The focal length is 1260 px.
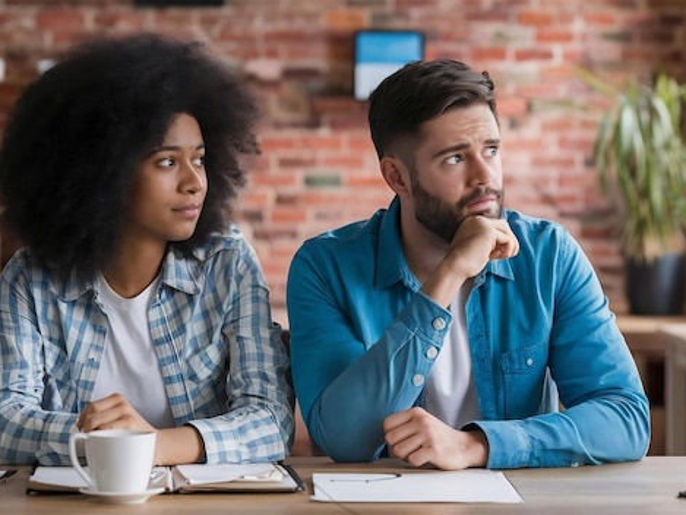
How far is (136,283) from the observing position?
7.02ft

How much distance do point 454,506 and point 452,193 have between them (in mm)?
657

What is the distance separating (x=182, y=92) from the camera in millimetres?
2161

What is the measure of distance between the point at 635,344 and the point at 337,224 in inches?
49.2

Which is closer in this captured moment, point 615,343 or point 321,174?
point 615,343

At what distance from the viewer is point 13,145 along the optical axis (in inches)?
85.2

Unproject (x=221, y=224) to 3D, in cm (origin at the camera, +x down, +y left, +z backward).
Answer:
(-6, 21, -222)

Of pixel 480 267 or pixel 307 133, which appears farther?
pixel 307 133

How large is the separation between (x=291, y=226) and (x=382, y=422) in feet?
9.75

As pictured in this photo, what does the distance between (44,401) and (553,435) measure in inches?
32.9

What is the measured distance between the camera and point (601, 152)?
4412 mm

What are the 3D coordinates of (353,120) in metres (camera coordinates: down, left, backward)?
(-0.53, -0.04, -4.86)

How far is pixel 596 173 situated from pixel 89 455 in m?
3.62

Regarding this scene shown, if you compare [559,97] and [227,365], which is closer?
[227,365]

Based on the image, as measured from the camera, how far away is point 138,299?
2.11 meters

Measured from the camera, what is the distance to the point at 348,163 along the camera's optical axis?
4.86m

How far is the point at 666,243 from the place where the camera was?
4.59 metres

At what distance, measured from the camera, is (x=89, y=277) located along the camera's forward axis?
209 cm

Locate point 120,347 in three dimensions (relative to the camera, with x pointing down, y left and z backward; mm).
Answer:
(149, 369, -2089)

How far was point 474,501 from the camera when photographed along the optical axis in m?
1.57

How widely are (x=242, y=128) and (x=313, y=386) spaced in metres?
0.56
